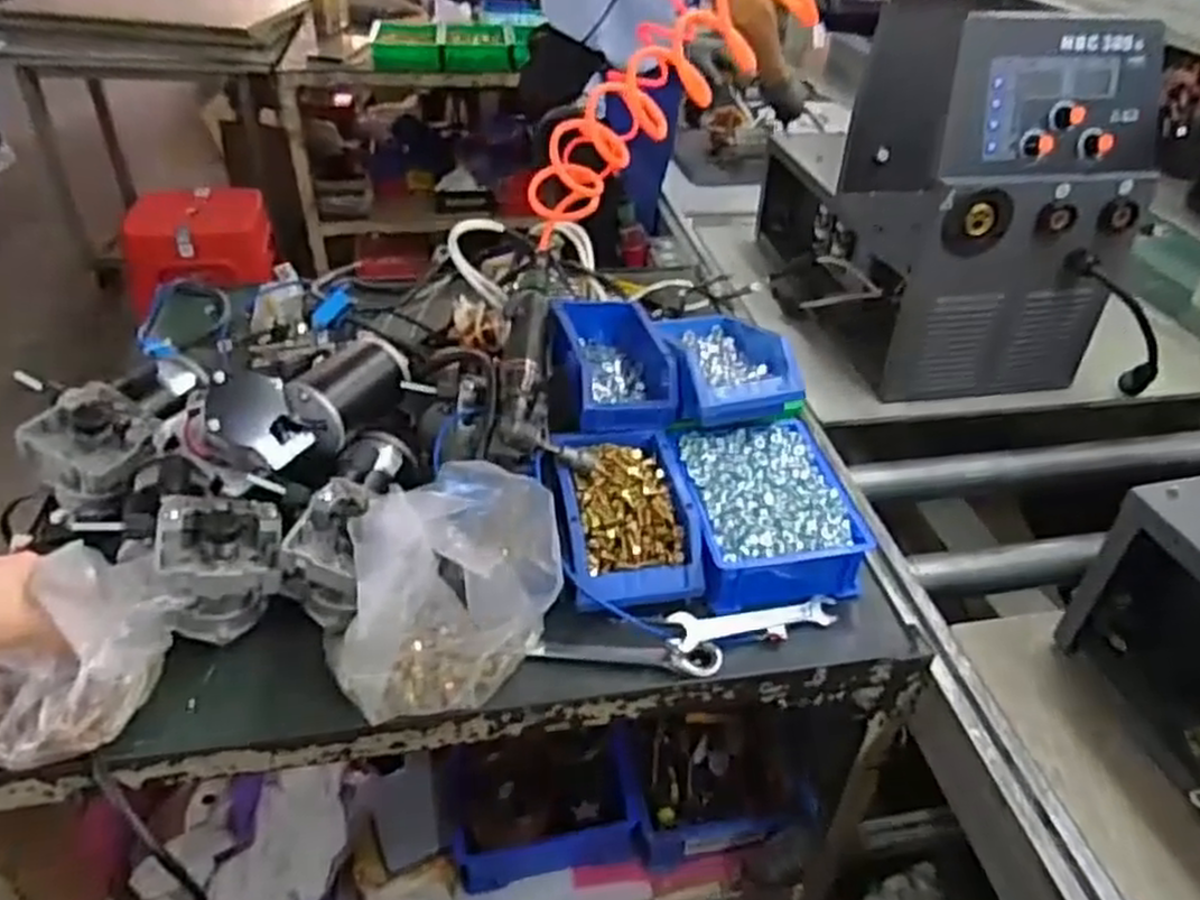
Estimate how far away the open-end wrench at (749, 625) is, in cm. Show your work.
Edges: (662, 623), (833, 603)
Actual size across the line of sight: about 15.1 cm
Apparent size = sqrt((833 - 662)^2 + (623 - 603)^2) = 172 px
Focal length: about 830 px
Distance = focal length * actual size / apparent size = 830 * 15.1 / 172 = 72.9 cm
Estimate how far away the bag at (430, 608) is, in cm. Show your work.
Edges: (452, 461), (450, 713)
Actual size across the line of sight: about 18.9 cm
Apparent size = sqrt((452 - 450)^2 + (713 - 461)^2) = 252 px
Distance = focal length * actual size / apparent size = 830 * 18.9 / 252 = 62.2 cm
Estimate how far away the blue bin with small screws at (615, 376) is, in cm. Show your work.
Edges: (613, 300), (613, 435)
Actual size across the line of sight: about 13.9 cm
Apparent size = 435 - 300 = 135 px
Distance = focal length * actual size / apparent size = 830 * 13.9 / 135 = 85.5 cm
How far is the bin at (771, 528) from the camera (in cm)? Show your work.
Edges: (754, 424), (799, 602)
Actual size across the line of sight: about 17.6 cm
Apparent size = sqrt((799 - 754)^2 + (602 - 424)^2) = 184 px
Distance = focal length * actual size / apparent size = 830 * 17.6 / 184 = 79.4 cm
